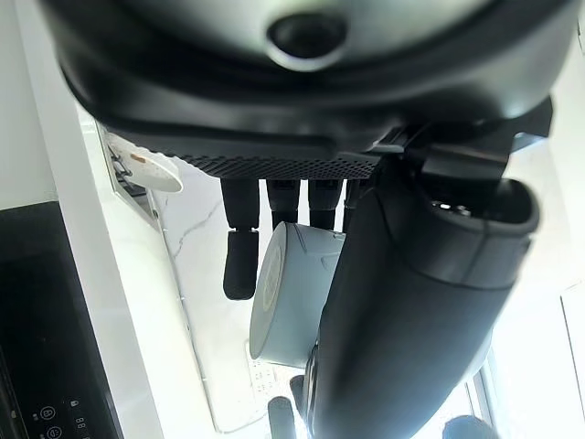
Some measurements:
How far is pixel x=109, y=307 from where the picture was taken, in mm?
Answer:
281 millimetres
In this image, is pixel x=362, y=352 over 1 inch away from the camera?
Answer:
Yes
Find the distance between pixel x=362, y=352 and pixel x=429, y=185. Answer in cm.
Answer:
4.2 centimetres
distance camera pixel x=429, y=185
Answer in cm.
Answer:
5.7 centimetres
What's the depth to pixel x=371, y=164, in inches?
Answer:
4.0 inches
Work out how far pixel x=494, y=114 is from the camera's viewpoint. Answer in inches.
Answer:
2.0 inches
